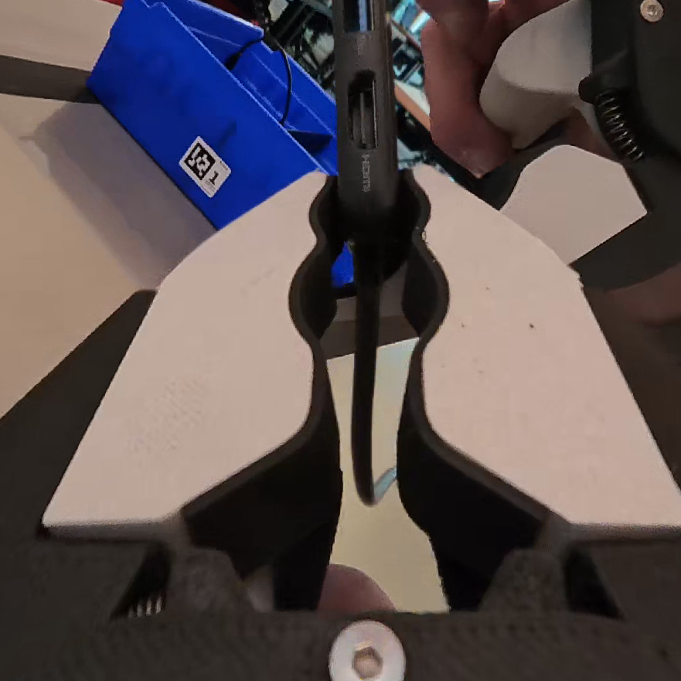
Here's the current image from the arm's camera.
The picture puts the blue bin located at (207, 101) at a depth of 45.9 cm.
The depth of the surface at (95, 154) is 45.0 cm.
Between the surface at (665, 348) and the surface at (560, 491), the object deeper in the scene is the surface at (665, 348).
The surface at (243, 47) has a depth from the camera of 58.4 cm.
From the viewpoint of this photo, the surface at (441, 268) is 9.6 cm away.
The surface at (672, 462) is at a depth of 7.0 cm.
The Euclidean distance from the blue bin located at (207, 101) to the surface at (642, 515) measures 46.3 cm.
Between the surface at (95, 154) and the surface at (665, 348), the distance is 39.7 cm.
